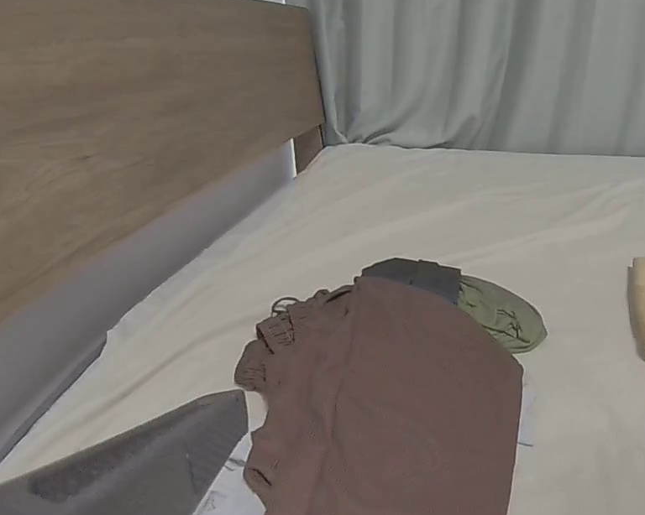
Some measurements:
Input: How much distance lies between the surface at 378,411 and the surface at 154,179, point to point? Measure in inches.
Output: roughly 21.7 inches
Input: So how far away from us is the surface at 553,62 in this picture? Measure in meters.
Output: roughly 1.160 meters
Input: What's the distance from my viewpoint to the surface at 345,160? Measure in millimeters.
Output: roughly 1307 millimeters
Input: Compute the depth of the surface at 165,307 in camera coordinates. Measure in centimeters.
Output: roughly 66.4 centimeters
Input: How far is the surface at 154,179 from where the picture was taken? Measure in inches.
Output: roughly 29.1 inches
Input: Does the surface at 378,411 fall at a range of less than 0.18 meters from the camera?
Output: no
